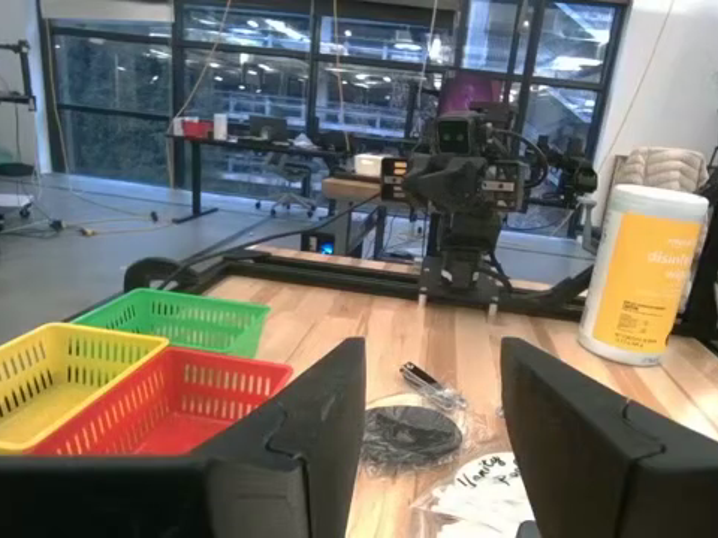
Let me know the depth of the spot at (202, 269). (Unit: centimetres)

Approx. 74.7 centimetres

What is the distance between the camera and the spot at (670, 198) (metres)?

Approx. 0.529 metres

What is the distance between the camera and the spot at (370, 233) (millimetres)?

Approx. 3065 millimetres

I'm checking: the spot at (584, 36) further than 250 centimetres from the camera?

Yes

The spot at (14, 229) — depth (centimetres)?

Approx. 391.6 centimetres

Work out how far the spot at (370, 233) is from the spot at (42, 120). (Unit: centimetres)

Approx. 367.8 centimetres

